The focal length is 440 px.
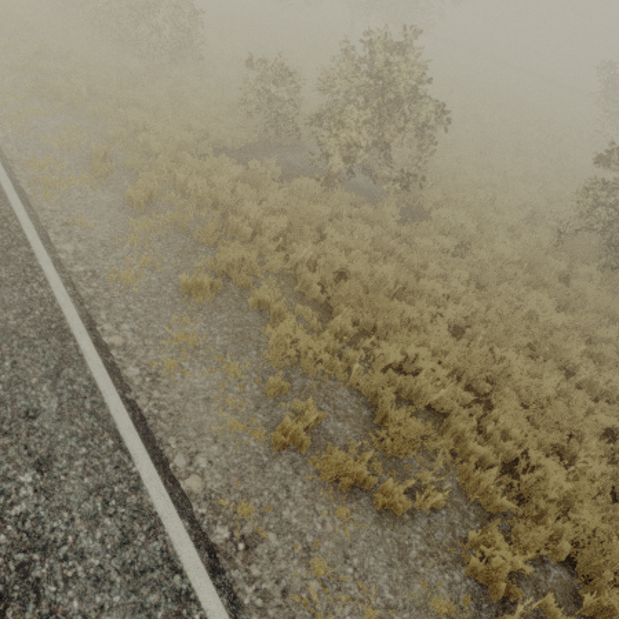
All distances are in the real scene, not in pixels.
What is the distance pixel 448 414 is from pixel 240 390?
3226mm

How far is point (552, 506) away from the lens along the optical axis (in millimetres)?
5654

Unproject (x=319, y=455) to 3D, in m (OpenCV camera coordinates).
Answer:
(0.10, 1.80, 5.43)

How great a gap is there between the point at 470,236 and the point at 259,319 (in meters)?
7.20

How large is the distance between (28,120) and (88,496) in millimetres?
10050

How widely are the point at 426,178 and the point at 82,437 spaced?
1177 cm

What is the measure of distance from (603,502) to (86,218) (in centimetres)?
909

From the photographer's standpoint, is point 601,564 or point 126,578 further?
point 601,564

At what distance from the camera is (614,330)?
31.9 feet

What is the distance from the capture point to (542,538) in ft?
16.6

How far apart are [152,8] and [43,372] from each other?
1579cm

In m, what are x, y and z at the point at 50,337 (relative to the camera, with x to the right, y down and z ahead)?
(-3.34, 0.36, 5.41)

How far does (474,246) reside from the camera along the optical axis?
1083 centimetres

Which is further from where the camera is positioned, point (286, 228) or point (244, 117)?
point (244, 117)

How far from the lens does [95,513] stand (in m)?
4.01

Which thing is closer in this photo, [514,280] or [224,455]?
[224,455]

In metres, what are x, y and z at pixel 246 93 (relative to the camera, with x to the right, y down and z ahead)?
(-1.91, -6.36, 12.89)

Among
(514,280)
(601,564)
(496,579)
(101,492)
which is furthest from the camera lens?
(514,280)

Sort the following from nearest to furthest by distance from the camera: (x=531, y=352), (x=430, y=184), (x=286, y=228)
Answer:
(x=531, y=352) → (x=286, y=228) → (x=430, y=184)

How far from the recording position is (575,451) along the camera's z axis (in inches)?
262

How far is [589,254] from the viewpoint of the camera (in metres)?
12.0

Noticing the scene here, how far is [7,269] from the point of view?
609cm

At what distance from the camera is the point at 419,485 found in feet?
18.1
